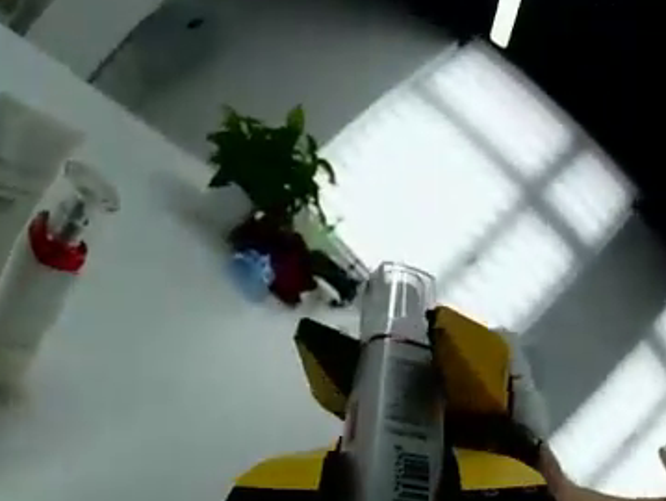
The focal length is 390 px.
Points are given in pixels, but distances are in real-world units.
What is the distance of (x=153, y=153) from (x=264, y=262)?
1.807 ft

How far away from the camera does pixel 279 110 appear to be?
98.19 inches

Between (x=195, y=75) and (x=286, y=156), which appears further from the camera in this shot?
(x=195, y=75)

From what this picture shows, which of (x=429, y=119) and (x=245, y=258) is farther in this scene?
(x=429, y=119)

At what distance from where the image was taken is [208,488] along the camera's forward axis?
295 millimetres

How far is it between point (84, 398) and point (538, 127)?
2.638 metres

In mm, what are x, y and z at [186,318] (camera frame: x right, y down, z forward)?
(-212, 93, 531)

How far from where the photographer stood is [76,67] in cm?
221.0

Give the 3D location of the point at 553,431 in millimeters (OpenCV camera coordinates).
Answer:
(1330, 1091, 1932)

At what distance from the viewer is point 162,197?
84.7 centimetres

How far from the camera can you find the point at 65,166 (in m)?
0.179

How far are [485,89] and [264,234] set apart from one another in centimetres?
199.1

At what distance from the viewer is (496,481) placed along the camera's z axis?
0.075m

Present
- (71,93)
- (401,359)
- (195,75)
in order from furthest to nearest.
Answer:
(195,75) → (71,93) → (401,359)

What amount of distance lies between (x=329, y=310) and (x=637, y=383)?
209.2 cm

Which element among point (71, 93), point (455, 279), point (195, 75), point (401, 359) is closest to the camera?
point (401, 359)

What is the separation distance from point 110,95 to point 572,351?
3906mm

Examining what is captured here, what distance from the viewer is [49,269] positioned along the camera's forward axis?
0.183m

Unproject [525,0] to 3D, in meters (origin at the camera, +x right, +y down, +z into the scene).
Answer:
(1.059, -1.498, 1.754)

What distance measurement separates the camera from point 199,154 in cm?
255.2

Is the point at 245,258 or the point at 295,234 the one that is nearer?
the point at 245,258

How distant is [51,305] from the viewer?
0.197m

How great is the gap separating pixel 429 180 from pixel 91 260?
2.107 m
